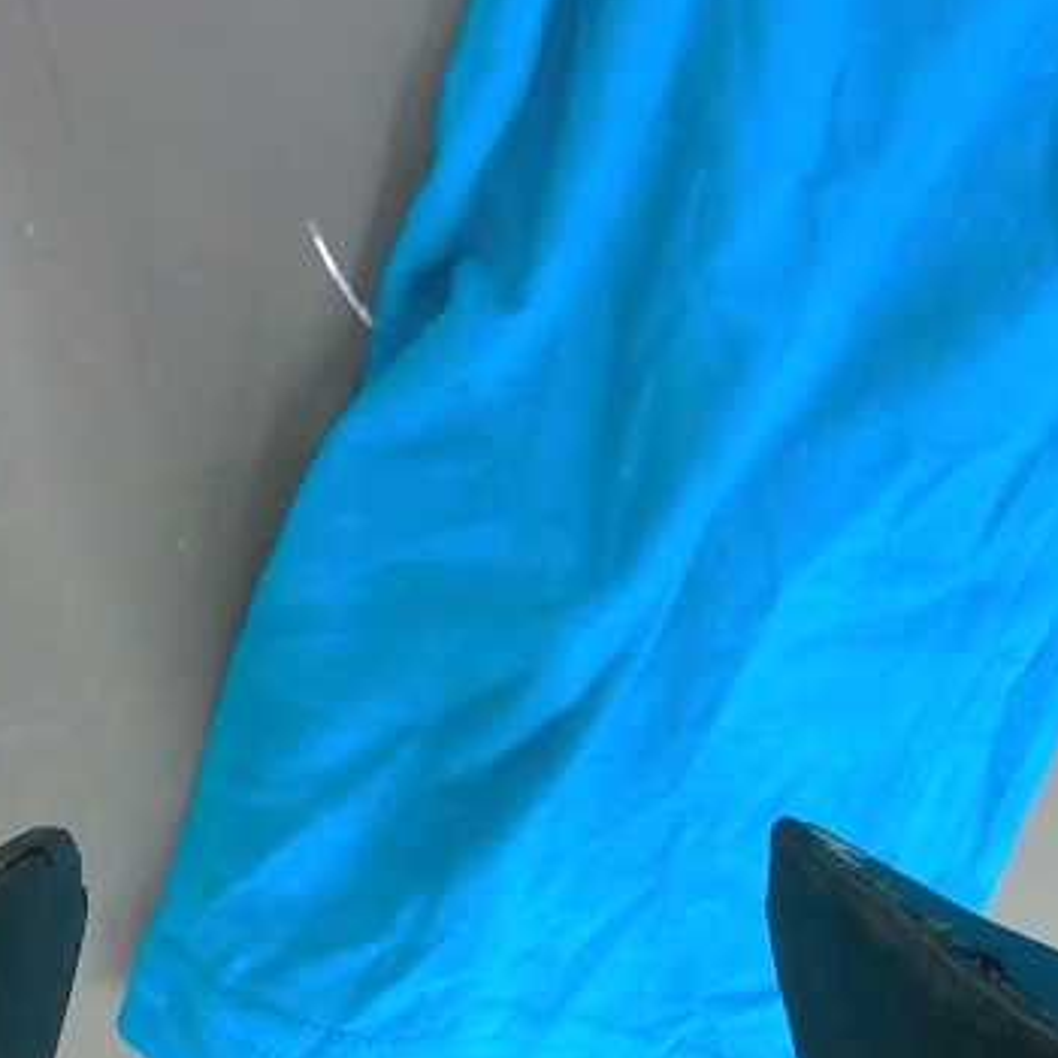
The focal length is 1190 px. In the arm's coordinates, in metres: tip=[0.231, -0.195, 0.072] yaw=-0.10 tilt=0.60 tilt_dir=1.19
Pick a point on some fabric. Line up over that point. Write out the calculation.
Fabric: pixel (720, 512)
Spot straight below the gripper: (378, 760)
Offset right in the picture ≈ 0.058 m
Offset up in the picture ≈ 0.035 m
Picture right, in the arm's axes = (cos(yaw), sin(yaw)) = (cos(-0.10), sin(-0.10)) = (0.995, -0.100)
Picture up, in the arm's axes = (-sin(yaw), cos(yaw)) = (0.100, 0.995)
Move = offset right × picture right + offset up × picture up = 0.058 × (0.995, -0.100) + 0.035 × (0.100, 0.995) = (0.061, 0.029) m
New position = tip + move = (0.231, -0.195) + (0.061, 0.029) = (0.292, -0.166) m
Distance to move = √(0.061² + 0.029²) = 0.068 m
Already lined up (within 0.02 m)? 0.068 ≥ 0.02, so no
